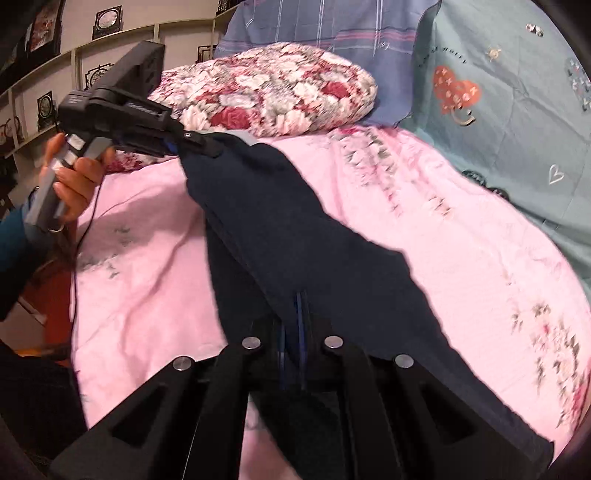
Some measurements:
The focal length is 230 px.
Find which of the point at (472,140) and the point at (125,384) lies farther from the camera.
the point at (472,140)
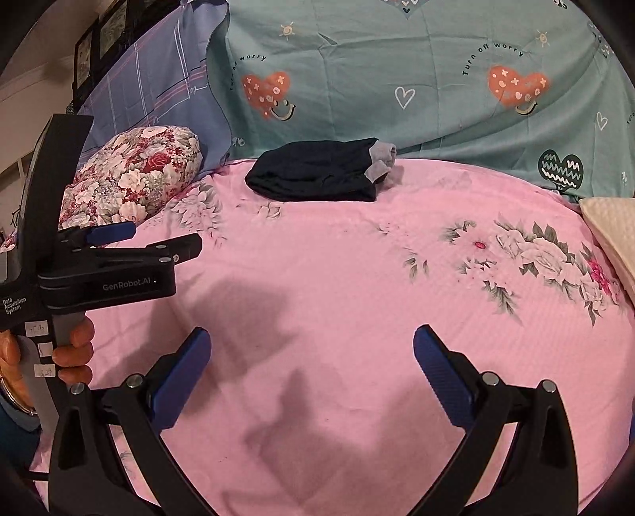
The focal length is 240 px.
Find which of the point at (253,105) and the point at (303,417) lies farther from the camera.
the point at (253,105)
